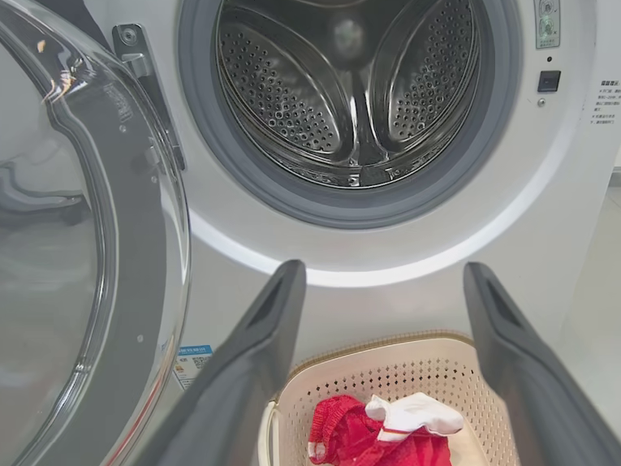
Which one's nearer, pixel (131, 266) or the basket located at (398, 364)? Pixel (131, 266)
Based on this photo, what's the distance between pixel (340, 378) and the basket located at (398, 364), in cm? Approx. 7.7 centimeters
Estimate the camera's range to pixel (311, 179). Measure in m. Approx. 0.470 meters
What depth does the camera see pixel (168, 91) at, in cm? Approx. 38.6 centimeters
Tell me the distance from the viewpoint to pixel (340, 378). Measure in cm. Approx. 51.5 centimeters
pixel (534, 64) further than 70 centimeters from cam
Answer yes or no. No
